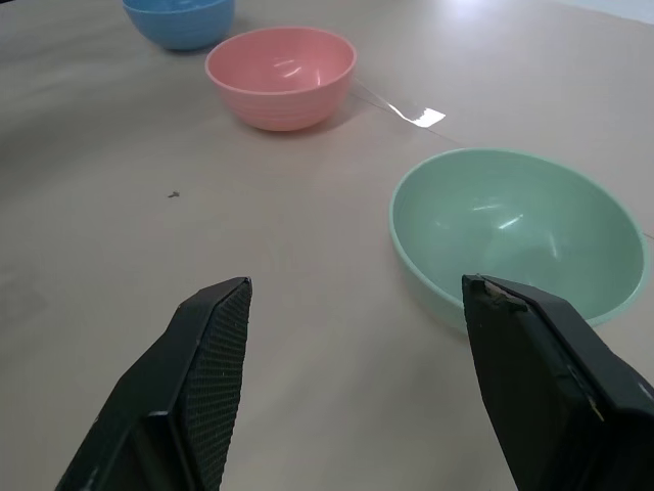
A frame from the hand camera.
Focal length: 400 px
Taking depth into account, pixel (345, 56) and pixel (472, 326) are 332 millimetres apart.
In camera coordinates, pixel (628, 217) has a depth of 214 millimetres.
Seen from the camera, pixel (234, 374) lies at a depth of 86 millimetres.
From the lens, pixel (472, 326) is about 97 millimetres away.
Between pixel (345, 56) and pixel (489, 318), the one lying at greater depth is pixel (345, 56).
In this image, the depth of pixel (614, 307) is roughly 184 millimetres.
